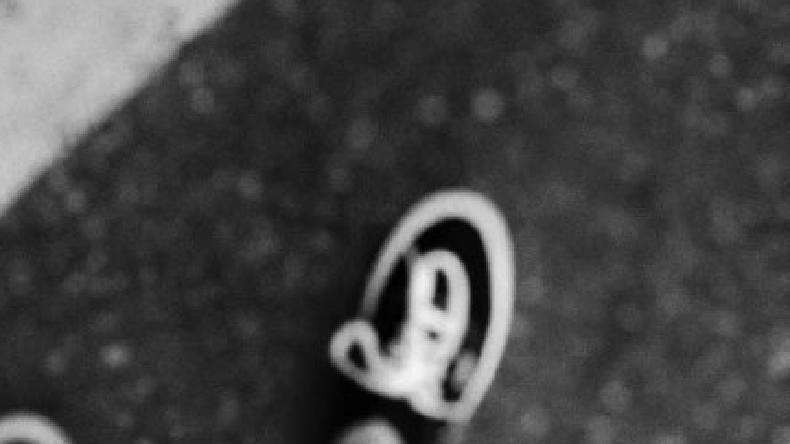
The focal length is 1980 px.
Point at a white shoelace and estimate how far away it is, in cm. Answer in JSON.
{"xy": [415, 339], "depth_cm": 134.5}
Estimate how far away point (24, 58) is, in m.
1.27
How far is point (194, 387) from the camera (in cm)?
130.9
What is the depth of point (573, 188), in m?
1.30
